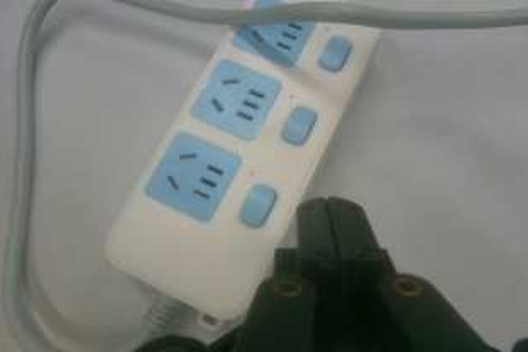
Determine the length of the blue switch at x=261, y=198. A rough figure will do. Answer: approx. 2 centimetres
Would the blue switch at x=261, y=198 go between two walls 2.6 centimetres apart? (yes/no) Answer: yes
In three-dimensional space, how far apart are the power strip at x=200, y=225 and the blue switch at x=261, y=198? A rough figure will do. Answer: approx. 3 centimetres
